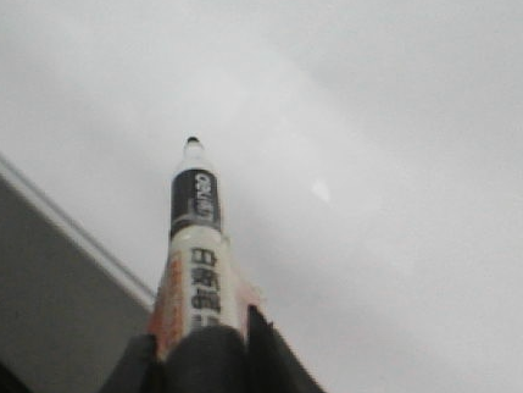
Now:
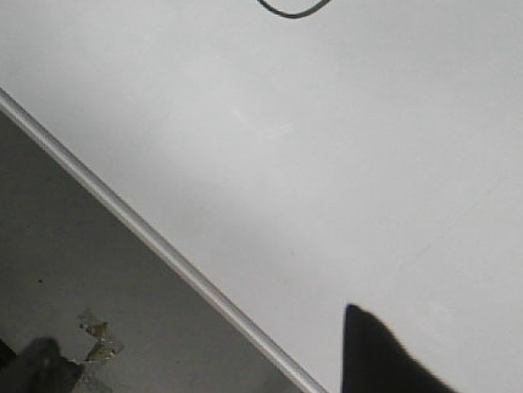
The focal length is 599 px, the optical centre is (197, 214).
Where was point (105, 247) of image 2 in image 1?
hidden
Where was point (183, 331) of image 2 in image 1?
out of view
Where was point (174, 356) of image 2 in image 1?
out of view
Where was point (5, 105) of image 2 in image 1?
[60, 220]
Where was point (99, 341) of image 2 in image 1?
out of view
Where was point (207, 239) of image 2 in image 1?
hidden
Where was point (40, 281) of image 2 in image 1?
hidden
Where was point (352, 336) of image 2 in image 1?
on the gripper
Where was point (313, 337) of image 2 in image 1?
out of view
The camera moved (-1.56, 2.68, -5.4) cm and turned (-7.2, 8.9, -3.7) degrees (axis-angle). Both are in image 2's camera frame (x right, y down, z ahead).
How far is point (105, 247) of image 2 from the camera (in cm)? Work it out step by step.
Match in image 1: hidden, so can't triangulate
Depth by eye: about 113.4 cm
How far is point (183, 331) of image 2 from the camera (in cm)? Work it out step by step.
Match in image 1: out of view, so can't triangulate
Depth by eye: about 113.1 cm
